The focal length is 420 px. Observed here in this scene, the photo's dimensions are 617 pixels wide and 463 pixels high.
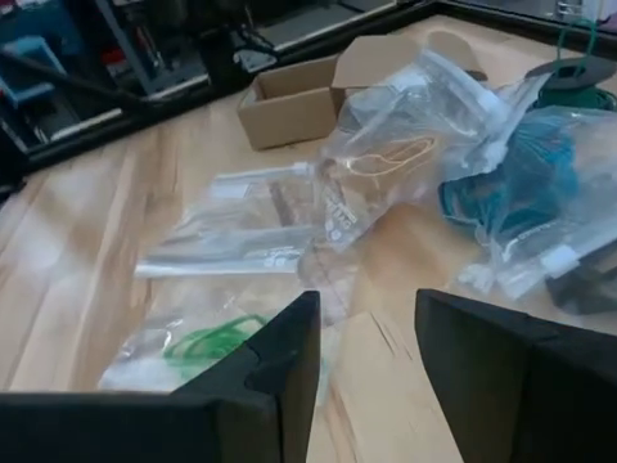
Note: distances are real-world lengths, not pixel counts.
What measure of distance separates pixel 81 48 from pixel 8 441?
2.700 meters

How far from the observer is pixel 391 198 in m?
0.290

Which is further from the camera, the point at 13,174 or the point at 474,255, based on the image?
the point at 13,174

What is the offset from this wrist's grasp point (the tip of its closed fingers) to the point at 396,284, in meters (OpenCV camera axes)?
(0.040, 0.015, 0.153)

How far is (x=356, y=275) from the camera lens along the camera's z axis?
0.912 ft

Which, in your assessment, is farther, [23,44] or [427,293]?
[23,44]

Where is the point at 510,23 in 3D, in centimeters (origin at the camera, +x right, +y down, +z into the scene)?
(26.3, -27.0, 52.6)

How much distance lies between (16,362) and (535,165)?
1.264 ft

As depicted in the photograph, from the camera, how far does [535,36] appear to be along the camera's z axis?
1.590 feet

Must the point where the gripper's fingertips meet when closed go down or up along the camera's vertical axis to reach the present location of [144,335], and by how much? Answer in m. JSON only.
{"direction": "down", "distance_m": 0.054}

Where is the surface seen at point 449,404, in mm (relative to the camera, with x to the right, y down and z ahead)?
(29, 36, 84)

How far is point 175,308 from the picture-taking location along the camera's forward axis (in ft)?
1.016

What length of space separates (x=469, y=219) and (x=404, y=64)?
0.805 ft

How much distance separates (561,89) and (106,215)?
1.500 feet

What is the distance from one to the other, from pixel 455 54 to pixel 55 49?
2.436m

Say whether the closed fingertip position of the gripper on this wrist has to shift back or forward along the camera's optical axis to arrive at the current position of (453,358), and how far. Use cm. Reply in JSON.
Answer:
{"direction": "back", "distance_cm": 2.7}

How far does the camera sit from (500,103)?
0.252 metres

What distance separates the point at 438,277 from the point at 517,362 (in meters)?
0.199

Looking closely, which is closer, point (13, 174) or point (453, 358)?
point (453, 358)

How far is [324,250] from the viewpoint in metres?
0.309

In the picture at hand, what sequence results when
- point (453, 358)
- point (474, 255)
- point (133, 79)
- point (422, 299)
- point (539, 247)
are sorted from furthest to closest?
point (133, 79) → point (474, 255) → point (539, 247) → point (422, 299) → point (453, 358)

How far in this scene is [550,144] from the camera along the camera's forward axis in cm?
24.7

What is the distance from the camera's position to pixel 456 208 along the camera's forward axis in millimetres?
263

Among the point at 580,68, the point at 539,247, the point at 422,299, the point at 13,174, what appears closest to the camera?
the point at 422,299

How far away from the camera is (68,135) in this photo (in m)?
0.718

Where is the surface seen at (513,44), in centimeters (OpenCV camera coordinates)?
(25.1, -22.9, 49.5)

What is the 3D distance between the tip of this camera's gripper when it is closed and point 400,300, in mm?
150
